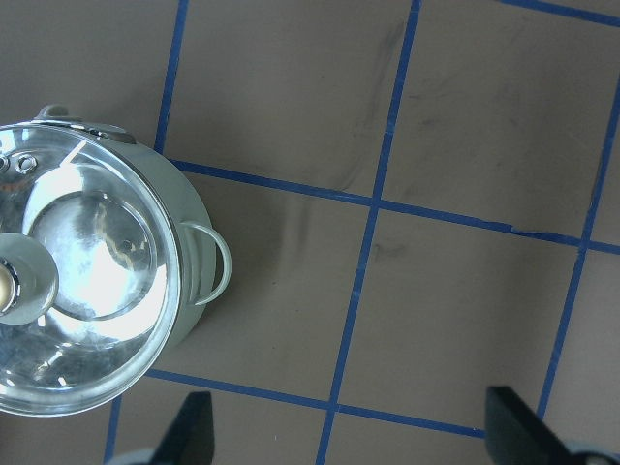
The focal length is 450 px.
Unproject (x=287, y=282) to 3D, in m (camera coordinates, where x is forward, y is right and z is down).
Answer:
(0.502, -0.032, 0.059)

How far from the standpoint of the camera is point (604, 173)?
0.49 m

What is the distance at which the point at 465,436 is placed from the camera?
1.703 feet

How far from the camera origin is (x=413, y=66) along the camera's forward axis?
0.48 metres

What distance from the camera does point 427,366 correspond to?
51.1 cm

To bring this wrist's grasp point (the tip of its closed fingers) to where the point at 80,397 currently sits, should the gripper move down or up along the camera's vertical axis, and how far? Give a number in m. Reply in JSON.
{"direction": "down", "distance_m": 0.084}

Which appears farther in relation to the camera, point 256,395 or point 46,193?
point 256,395

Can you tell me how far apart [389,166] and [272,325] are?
22.1cm

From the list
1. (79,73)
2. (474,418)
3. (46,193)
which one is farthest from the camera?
(474,418)

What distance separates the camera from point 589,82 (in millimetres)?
481

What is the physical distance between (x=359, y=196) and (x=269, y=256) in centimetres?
12.0

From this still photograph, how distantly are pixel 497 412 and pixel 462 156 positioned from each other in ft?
1.29

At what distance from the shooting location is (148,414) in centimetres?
51.8

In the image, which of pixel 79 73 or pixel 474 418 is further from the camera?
pixel 474 418

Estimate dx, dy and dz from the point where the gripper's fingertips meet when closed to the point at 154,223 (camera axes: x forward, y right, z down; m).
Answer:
(0.208, -0.143, -0.065)

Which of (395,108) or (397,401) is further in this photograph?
(397,401)

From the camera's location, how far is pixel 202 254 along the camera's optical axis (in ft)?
1.42

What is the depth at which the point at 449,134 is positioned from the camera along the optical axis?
487 mm

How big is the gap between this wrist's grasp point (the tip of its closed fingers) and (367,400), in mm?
384

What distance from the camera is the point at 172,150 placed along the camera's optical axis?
48.9 cm

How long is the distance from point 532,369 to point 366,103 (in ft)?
1.17

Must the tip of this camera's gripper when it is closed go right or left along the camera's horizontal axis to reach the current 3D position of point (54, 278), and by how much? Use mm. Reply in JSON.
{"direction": "left", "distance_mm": 208}

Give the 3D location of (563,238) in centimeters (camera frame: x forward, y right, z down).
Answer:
(49.7, 27.5, 1.0)

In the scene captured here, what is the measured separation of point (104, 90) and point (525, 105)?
17.95 inches

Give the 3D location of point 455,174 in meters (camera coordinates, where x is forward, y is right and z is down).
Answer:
(0.491, 0.153, -0.060)

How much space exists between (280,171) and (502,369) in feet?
1.11

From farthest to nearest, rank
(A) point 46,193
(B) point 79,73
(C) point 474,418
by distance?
(C) point 474,418, (B) point 79,73, (A) point 46,193
